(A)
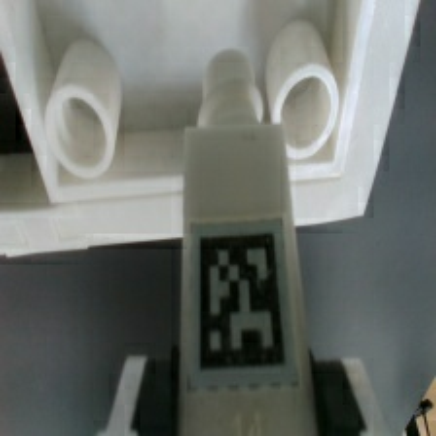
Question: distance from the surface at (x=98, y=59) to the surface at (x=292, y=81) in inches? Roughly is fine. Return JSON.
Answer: {"answer_in": 4}

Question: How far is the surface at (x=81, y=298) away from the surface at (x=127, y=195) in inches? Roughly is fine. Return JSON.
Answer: {"answer_in": 4}

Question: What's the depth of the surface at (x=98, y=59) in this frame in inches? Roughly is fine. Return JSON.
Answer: {"answer_in": 6}

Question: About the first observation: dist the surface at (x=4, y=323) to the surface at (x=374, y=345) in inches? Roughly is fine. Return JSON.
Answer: {"answer_in": 14}

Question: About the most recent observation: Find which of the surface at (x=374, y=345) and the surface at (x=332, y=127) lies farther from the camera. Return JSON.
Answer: {"answer": "surface at (x=374, y=345)"}

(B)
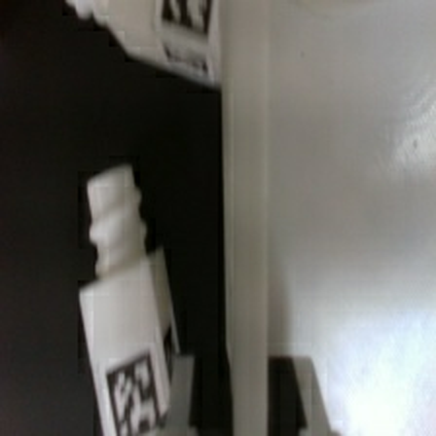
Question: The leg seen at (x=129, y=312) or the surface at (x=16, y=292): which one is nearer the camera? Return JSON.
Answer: {"answer": "leg seen at (x=129, y=312)"}

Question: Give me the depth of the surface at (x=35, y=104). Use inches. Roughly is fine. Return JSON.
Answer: {"answer_in": 6}

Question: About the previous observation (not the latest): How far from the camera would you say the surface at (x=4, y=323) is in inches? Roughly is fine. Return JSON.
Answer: {"answer_in": 11}

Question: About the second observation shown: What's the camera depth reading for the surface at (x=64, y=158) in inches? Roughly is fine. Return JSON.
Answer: {"answer_in": 6}

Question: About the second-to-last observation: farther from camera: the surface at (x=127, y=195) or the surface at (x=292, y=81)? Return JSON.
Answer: {"answer": "surface at (x=127, y=195)"}

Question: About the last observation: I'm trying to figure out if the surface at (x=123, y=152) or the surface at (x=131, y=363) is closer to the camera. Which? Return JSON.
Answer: {"answer": "surface at (x=131, y=363)"}

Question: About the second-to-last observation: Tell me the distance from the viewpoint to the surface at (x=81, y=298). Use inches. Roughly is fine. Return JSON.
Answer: {"answer_in": 10}

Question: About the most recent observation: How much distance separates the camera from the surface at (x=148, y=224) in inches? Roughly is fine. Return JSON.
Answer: {"answer_in": 6}

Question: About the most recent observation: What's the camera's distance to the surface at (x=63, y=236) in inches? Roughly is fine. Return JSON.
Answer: {"answer_in": 6}

